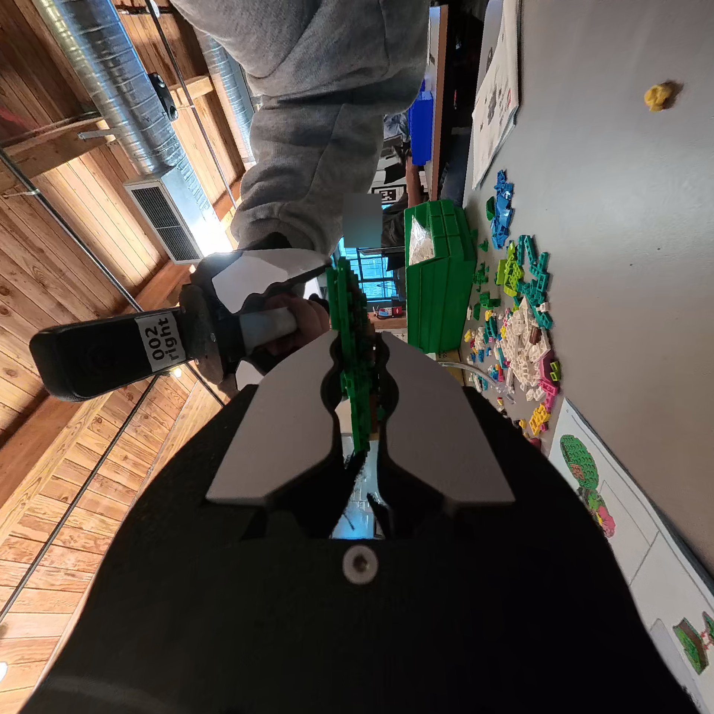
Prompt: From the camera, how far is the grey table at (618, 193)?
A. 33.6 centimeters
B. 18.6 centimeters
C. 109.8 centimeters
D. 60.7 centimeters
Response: B

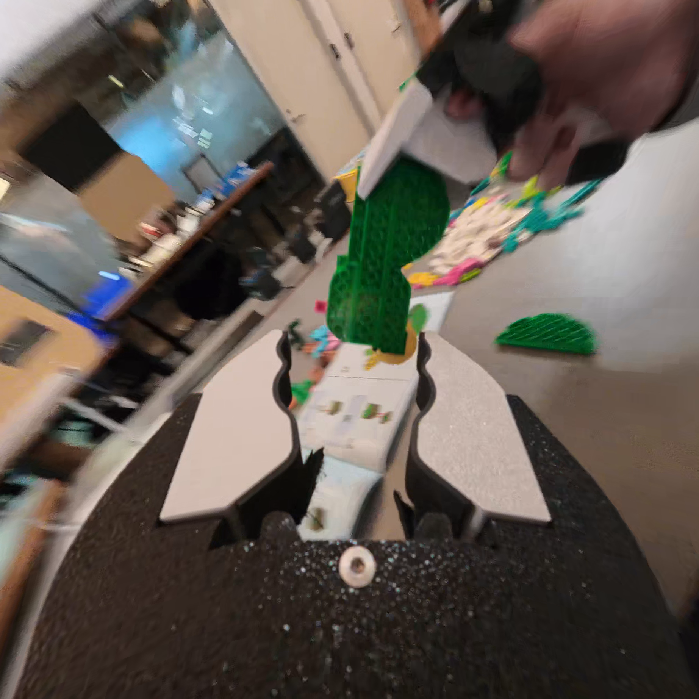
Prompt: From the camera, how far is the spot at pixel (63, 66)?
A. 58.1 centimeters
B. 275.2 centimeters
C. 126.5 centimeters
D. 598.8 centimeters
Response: B

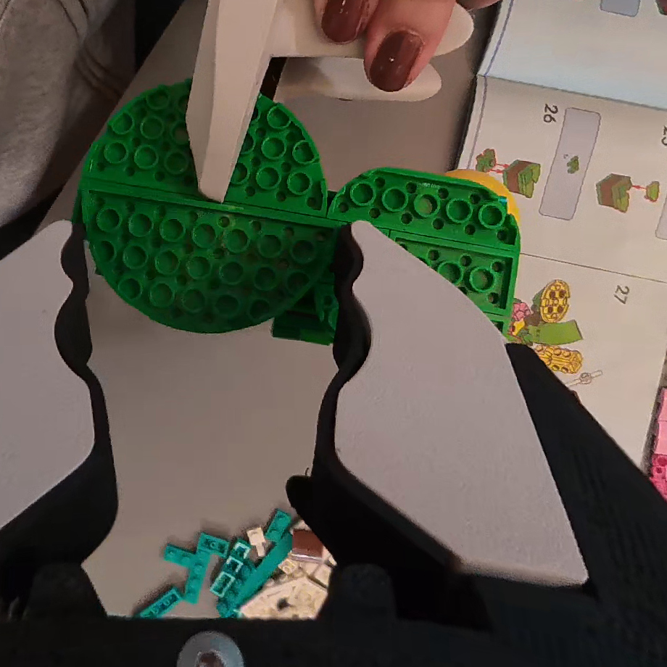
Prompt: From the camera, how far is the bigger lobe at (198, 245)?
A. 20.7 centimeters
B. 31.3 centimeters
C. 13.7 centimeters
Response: C

